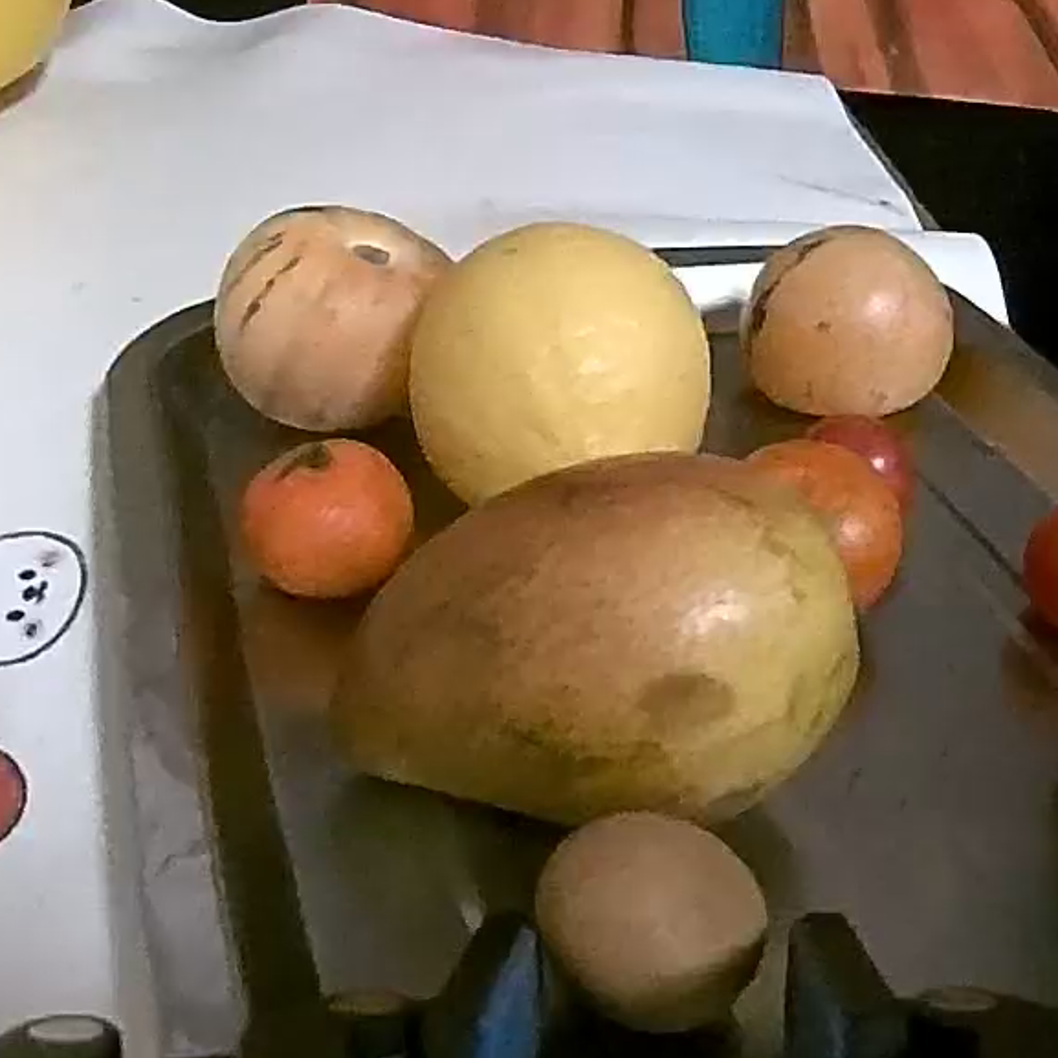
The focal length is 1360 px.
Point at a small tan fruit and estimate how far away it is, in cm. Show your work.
Pixel: (653, 921)
Edges: (543, 867), (756, 974)
Apparent size = √((756 − 543)² + (974 − 867)²) = 238 px
True size ≈ 2.8 cm
Distance = focal length × true size ÷ apparent size = 1360 × 2.8 ÷ 238 = 16.0 cm
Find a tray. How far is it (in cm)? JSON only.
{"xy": [211, 741], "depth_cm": 20.2}
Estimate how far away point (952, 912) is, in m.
0.190
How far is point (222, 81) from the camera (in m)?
0.477
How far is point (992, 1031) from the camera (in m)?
0.099
